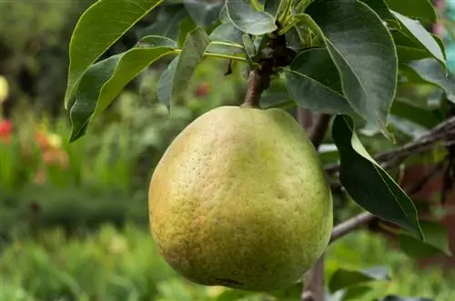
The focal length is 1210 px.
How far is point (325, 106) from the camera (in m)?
0.564
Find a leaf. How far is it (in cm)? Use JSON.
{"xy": [371, 180], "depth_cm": 58.1}
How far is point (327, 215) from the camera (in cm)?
55.8
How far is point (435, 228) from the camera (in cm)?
82.0
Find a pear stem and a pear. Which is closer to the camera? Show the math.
Pear stem: at (267, 68), depth ~ 58.8 cm
Pear: at (241, 201), depth ~ 52.9 cm
Compare the depths: 52.9 < 58.8
Answer: pear
